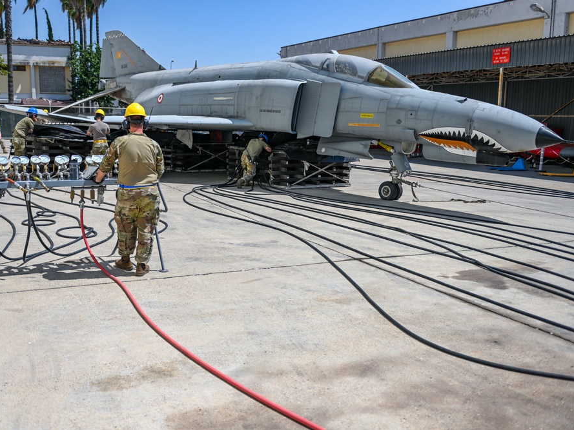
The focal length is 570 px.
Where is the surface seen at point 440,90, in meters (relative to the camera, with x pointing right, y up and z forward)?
(9.12, 7.40, 33.71)

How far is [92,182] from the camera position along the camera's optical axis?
6.32 meters

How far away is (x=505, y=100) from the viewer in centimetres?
2602

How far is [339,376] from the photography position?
12.5ft

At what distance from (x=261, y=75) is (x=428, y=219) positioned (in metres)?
6.46

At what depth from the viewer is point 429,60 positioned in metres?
28.9

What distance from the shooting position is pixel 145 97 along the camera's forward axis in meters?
17.6

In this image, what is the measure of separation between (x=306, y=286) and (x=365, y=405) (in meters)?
2.46

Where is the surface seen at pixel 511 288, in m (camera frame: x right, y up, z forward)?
(2.34, -0.77, 5.94)

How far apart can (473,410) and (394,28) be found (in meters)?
38.9

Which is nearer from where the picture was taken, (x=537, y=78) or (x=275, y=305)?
(x=275, y=305)

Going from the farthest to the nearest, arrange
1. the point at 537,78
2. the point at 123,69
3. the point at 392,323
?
the point at 537,78
the point at 123,69
the point at 392,323

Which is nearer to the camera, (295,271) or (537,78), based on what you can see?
(295,271)

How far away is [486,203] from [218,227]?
6.35m

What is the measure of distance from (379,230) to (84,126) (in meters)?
11.4

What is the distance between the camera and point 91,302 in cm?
516

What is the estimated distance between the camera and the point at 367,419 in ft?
10.7

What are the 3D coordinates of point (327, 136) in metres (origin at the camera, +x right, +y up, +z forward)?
(0.91, 1.75, 12.69)

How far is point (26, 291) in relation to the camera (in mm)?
5423

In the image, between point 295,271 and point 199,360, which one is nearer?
point 199,360

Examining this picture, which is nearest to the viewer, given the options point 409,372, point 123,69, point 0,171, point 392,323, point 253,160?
point 409,372

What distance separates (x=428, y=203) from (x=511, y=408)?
873 centimetres

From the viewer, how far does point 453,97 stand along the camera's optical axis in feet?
35.9
